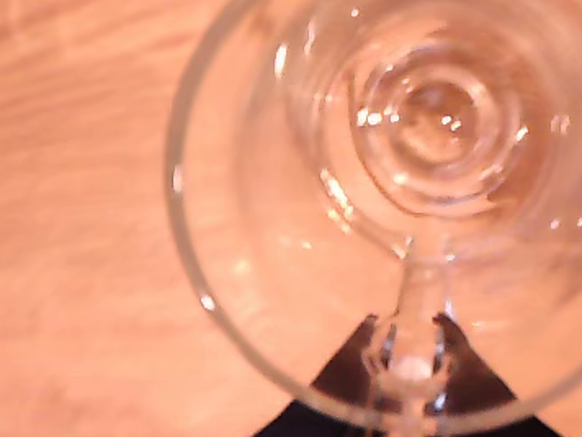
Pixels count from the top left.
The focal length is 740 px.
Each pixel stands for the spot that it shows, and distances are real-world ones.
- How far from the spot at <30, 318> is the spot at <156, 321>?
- 4 cm
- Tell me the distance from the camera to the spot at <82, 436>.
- 25 cm
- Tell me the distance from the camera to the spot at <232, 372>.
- 23 cm
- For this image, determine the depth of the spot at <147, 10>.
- 21 cm
